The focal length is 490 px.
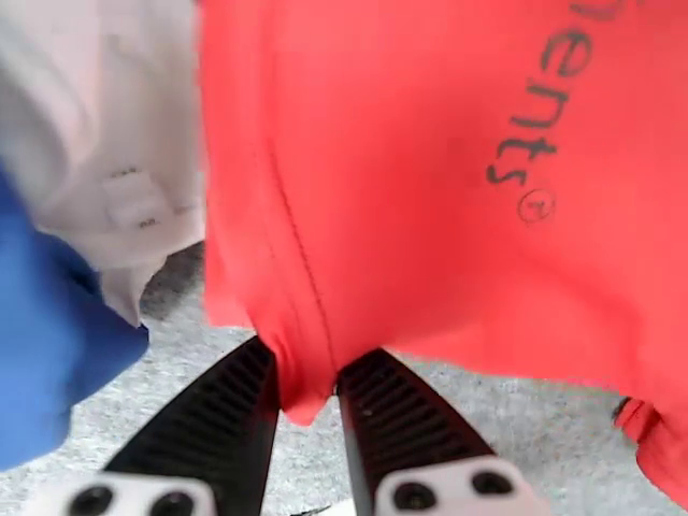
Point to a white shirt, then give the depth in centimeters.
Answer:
[98,141], 11.0 centimeters

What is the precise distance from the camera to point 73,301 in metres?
0.106

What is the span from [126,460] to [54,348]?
3.3cm

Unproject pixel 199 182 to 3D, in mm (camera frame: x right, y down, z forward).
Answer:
(-35, -18, 129)

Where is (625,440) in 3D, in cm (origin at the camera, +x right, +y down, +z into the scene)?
(14.5, 9.3, 24.2)

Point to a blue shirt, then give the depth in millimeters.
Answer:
(43, 367), 100 millimeters

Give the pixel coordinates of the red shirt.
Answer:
[409, 161]

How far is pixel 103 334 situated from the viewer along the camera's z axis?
0.115 metres

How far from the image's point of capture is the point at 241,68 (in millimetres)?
109

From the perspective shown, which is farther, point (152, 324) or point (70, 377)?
point (152, 324)

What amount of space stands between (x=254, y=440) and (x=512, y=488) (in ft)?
0.151

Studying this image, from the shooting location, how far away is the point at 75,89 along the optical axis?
4.07 inches

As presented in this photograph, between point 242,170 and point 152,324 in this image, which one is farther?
point 152,324

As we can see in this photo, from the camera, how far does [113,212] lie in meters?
0.126

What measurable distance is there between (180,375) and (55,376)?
3.86 inches

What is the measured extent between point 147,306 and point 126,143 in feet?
0.254

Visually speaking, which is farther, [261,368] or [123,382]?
[123,382]

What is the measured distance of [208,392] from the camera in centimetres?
10.2

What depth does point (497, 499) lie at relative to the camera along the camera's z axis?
0.241 feet

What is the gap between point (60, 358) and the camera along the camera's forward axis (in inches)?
4.00
